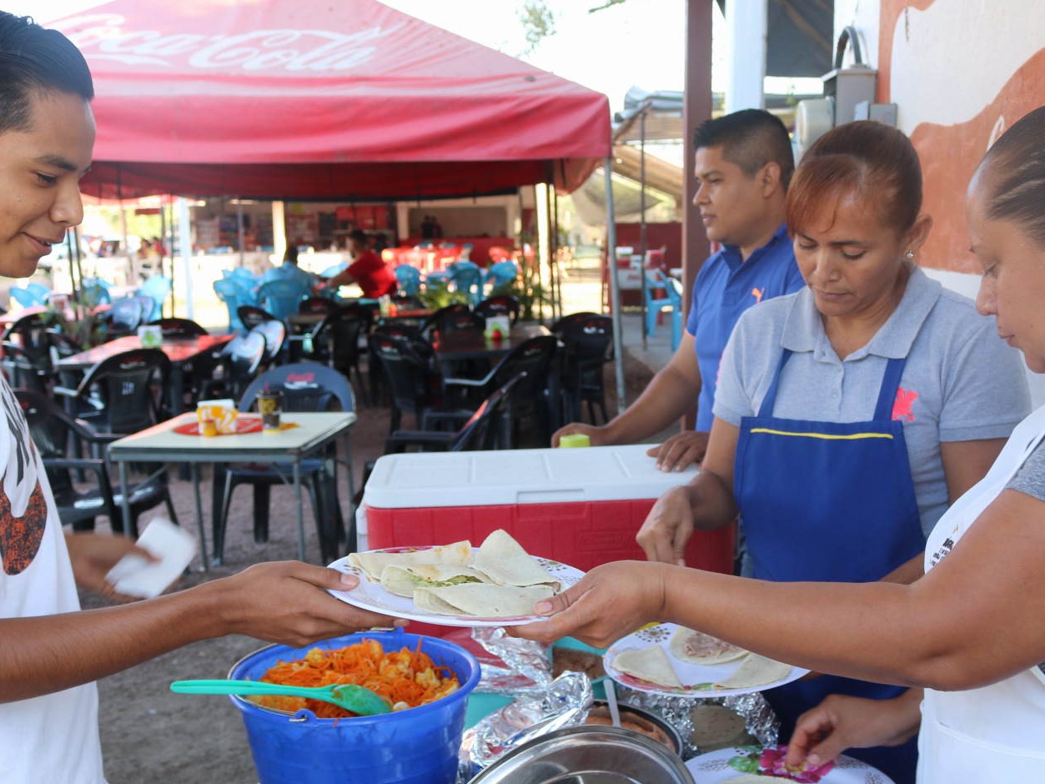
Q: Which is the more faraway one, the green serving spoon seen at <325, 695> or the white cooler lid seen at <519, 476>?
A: The farther one is the white cooler lid.
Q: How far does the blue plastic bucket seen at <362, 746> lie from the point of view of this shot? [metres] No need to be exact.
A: Looks like 1.31 metres.
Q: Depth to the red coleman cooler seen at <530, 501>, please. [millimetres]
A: Roughly 2154 millimetres from the viewpoint.
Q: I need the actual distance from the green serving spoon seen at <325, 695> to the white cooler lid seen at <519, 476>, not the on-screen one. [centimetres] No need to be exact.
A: Close to 96 centimetres.
